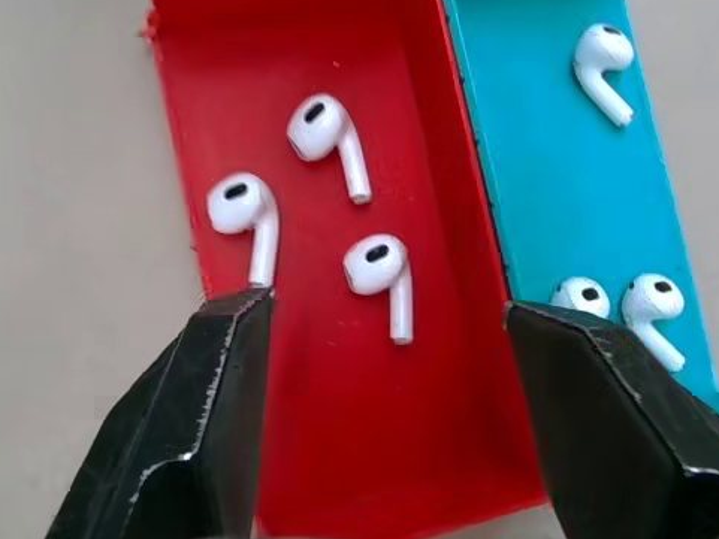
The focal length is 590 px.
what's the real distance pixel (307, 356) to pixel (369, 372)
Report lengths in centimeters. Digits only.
1.9
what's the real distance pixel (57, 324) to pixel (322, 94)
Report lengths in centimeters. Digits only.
10.1
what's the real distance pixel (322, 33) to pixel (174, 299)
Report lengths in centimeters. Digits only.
9.2
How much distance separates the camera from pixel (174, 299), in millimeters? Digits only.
167
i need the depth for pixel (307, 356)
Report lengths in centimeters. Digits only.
17.1
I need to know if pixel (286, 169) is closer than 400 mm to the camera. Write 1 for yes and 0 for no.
1
